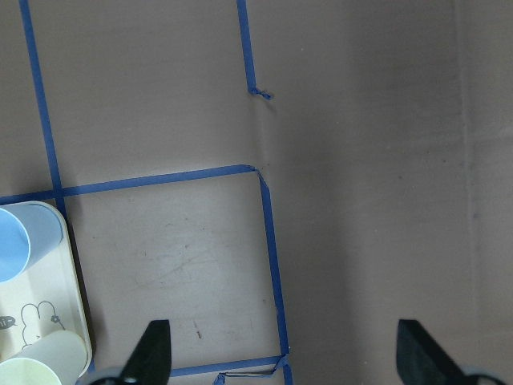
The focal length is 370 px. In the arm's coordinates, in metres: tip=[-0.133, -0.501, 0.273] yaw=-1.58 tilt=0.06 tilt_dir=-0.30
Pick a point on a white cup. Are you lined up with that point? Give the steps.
White cup: pixel (56, 360)
Where the gripper would land: (267, 228)
Offset right in the image ≈ -0.225 m
Offset up in the image ≈ -0.124 m
Image right, in the arm's axes = (cos(yaw), sin(yaw)) = (cos(-1.58), sin(-1.58)) = (-0.009, -1.000)
Image up, in the arm's axes = (-sin(yaw), cos(yaw)) = (1.000, -0.009)
Move = offset right × image right + offset up × image up = -0.225 × (-0.009, -1.000) + (-0.124) × (1.000, -0.009) = (-0.122, 0.226) m
Goal = tip + move = (-0.133, -0.501) + (-0.122, 0.226) = (-0.255, -0.275) m
Length of the move = √((-0.122)² + 0.226²) = 0.257 m
Lined up (within 0.02 m)? 0.257 ≥ 0.02, so no
